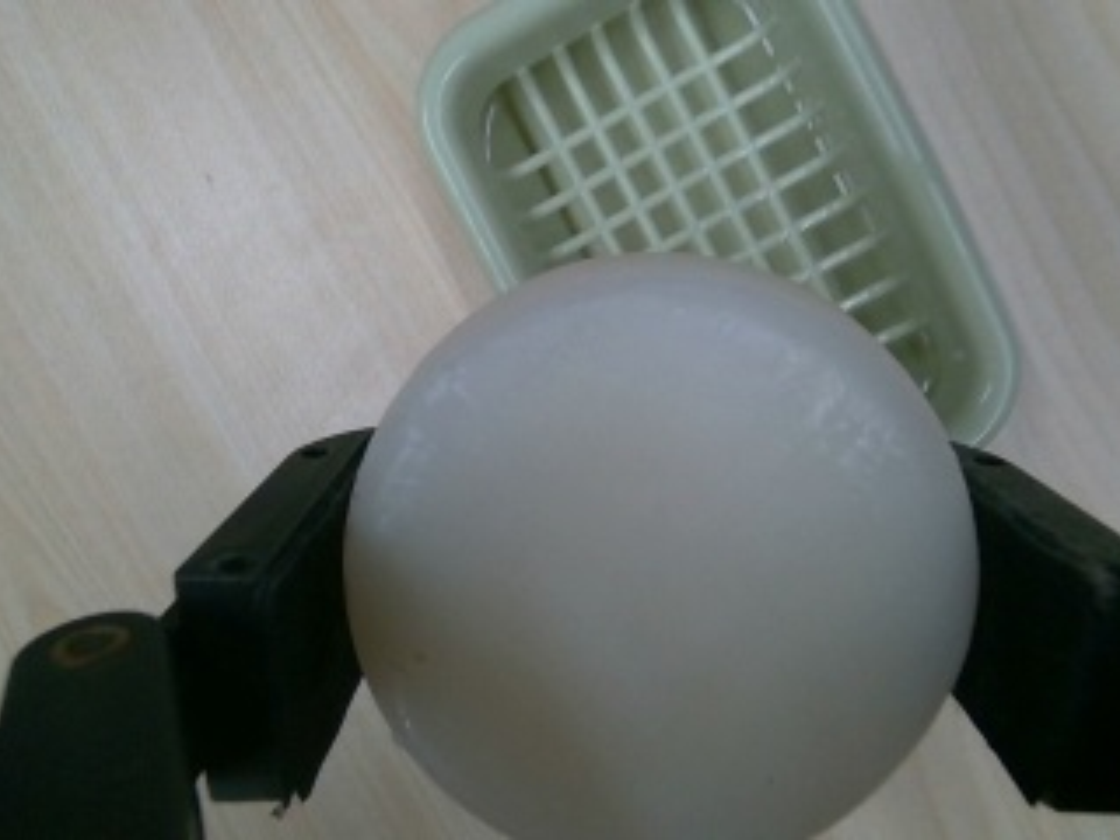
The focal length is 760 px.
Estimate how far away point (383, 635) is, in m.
0.08
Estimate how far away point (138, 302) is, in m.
0.19
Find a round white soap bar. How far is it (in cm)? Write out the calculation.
Position in the image: (663, 533)
Opposite edges: (348, 547), (974, 547)
Size in the image = 974 − 348 = 626 px
True size ≈ 6.4 cm
Distance from the camera = focal length × true size ÷ size in the image = 760 × 6.4 ÷ 626 = 7.8 cm
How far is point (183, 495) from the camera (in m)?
0.20
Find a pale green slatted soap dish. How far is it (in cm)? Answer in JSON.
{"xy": [691, 127], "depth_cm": 16.1}
